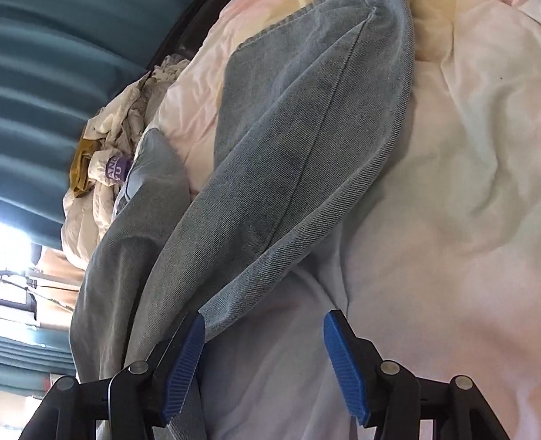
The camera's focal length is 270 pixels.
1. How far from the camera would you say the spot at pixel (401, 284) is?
Around 13.0 cm.
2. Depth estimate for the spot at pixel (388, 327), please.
Its depth is about 12.4 cm.
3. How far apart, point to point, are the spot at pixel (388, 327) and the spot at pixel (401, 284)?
Around 2.4 cm, point to point.
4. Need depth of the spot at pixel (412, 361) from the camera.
Around 10.5 cm.
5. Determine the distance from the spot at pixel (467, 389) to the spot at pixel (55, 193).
The distance is about 157.2 cm.
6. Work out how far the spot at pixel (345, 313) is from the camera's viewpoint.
Looks like 14.9 cm.
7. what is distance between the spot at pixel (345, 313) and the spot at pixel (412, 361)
Straight line: 5.3 cm.
